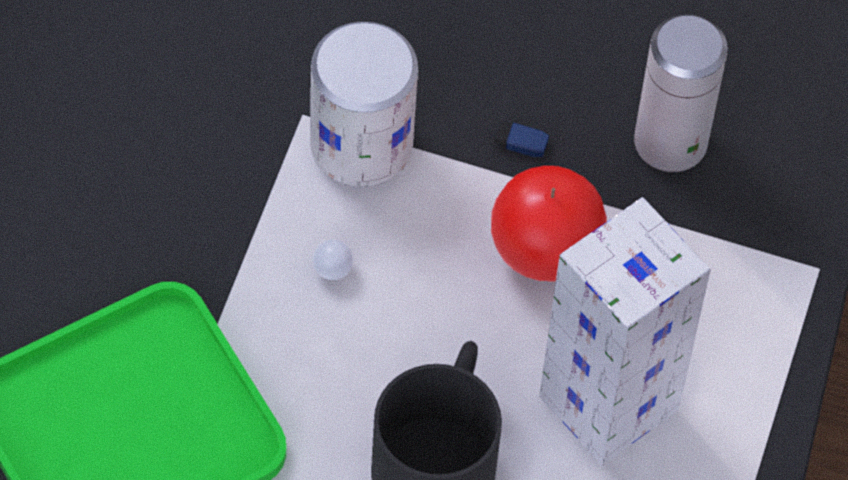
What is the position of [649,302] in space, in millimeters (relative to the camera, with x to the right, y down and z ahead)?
(144, 40, 2167)

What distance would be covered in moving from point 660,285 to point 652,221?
0.047 meters

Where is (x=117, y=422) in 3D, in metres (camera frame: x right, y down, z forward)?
(-0.210, 0.125, 2.332)

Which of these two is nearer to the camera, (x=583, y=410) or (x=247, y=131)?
(x=583, y=410)

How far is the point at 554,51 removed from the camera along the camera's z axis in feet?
8.203

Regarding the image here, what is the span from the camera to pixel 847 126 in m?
2.478

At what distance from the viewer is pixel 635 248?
2186 mm

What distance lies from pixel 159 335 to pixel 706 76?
0.419 meters

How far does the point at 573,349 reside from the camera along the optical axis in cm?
225.5

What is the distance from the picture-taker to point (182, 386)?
2.348 m

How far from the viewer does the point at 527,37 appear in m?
2.505

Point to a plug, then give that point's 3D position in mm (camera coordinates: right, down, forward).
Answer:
(522,139), at (71, -72, 2449)

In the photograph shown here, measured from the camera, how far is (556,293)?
2224 millimetres

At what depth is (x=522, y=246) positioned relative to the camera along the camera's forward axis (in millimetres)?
2351

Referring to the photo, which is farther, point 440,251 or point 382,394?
point 440,251

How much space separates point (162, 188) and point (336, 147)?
0.134m

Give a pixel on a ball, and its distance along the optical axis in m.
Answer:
(333, 259), 2.375 m

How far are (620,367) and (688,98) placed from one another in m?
0.245
